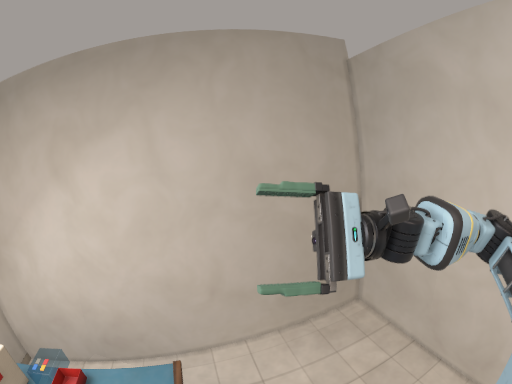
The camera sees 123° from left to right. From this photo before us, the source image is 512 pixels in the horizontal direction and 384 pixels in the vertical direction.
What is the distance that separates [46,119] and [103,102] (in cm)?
45.2

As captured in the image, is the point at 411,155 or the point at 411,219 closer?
the point at 411,219

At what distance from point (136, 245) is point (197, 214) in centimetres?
46.7

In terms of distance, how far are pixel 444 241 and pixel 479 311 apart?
4.284 feet

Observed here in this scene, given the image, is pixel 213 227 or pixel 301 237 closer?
pixel 213 227

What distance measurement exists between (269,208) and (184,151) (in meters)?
0.688

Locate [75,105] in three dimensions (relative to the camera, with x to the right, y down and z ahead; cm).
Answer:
(-116.3, -55.7, 116.4)

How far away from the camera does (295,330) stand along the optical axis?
70.96 inches

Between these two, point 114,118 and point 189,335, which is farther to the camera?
point 189,335

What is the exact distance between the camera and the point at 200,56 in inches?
53.71

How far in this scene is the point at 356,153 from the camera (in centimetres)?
181.3

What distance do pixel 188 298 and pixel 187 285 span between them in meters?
0.112

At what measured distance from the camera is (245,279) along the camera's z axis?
1.675 metres

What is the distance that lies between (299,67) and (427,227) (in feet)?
5.260

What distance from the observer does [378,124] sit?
154.0 cm

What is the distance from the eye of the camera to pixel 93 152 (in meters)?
1.253

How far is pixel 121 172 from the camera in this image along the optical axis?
1.328m

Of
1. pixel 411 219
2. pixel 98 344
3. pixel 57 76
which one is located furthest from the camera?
pixel 98 344

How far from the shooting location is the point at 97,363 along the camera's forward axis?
136.8cm

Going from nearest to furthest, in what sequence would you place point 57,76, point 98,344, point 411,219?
1. point 411,219
2. point 57,76
3. point 98,344

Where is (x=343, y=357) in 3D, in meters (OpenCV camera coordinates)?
(0.649, 1.227, 1.396)

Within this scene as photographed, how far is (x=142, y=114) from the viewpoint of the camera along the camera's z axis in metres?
1.317

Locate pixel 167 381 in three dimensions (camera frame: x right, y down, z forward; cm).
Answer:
(-33.9, 72.6, 67.1)
